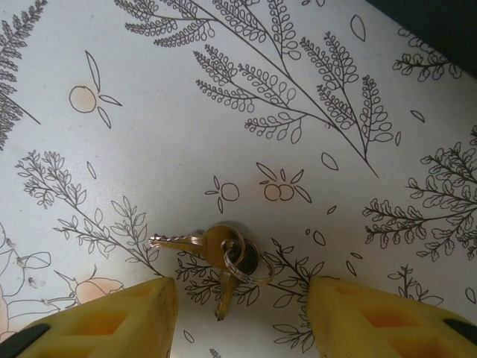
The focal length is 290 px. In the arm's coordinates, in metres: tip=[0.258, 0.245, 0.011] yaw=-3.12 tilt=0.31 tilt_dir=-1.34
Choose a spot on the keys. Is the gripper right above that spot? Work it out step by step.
Keys: pixel (224, 254)
Spot straight below the gripper: (244, 289)
Offset right in the image ≈ -0.006 m
Offset up in the image ≈ 0.012 m
Image right, in the arm's axes = (cos(yaw), sin(yaw)) = (cos(-3.12), sin(-3.12)) = (-1.000, -0.022)
Image up, in the arm's axes = (-sin(yaw), cos(yaw)) = (0.022, -1.000)
Move = offset right × image right + offset up × image up = -0.006 × (-1.000, -0.022) + 0.012 × (0.022, -1.000) = (0.006, -0.012) m
New position = tip + move = (0.258, 0.245) + (0.006, -0.012) = (0.264, 0.233) m
Length of the move = √(0.006² + (-0.012)²) = 0.013 m
Lined up (within 0.02 m)? 0.013 < 0.02, so yes
